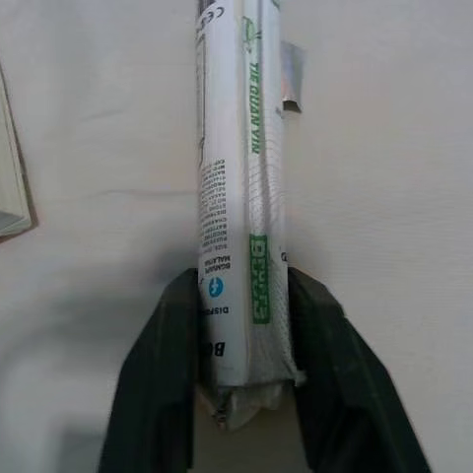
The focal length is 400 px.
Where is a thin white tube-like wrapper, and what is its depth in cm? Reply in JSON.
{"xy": [242, 268], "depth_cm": 8.8}
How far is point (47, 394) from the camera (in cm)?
10.3
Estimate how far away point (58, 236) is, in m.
0.12
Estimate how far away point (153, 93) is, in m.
0.12
